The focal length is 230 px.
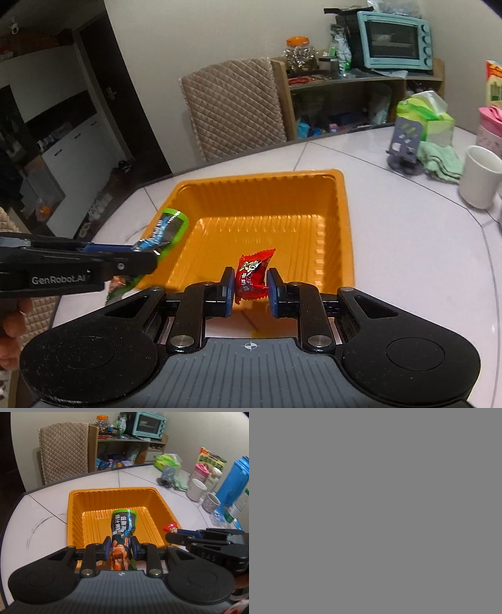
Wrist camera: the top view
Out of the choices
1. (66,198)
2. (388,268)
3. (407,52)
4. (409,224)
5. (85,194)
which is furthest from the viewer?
(85,194)

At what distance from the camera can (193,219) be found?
0.407 metres

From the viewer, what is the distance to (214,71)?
36.19 inches

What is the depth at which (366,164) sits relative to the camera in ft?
1.408

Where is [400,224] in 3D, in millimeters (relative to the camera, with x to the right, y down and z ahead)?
(224, 11, 302)

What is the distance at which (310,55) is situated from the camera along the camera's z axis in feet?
2.937

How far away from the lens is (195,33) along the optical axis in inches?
36.56

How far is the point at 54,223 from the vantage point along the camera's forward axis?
156.5cm

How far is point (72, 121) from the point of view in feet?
6.244

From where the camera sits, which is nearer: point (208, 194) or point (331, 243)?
point (331, 243)

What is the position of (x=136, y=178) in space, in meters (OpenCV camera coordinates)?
(-1.326, -0.454, 2.475)

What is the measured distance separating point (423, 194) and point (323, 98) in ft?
3.604

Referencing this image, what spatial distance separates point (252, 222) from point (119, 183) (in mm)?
2646

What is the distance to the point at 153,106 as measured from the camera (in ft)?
3.881

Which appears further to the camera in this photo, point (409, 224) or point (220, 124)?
point (220, 124)

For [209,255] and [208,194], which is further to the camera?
[208,194]

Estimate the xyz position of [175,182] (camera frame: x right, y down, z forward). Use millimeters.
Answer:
(-186, -86, 555)

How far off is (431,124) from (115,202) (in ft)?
8.508

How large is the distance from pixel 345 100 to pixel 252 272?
4.597 ft

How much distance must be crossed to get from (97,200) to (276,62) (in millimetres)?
2291

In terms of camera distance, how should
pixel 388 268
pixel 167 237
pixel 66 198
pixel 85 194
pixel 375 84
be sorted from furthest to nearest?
pixel 85 194 > pixel 66 198 > pixel 375 84 > pixel 388 268 > pixel 167 237

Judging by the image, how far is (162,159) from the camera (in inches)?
104.54

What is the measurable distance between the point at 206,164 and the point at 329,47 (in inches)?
41.35
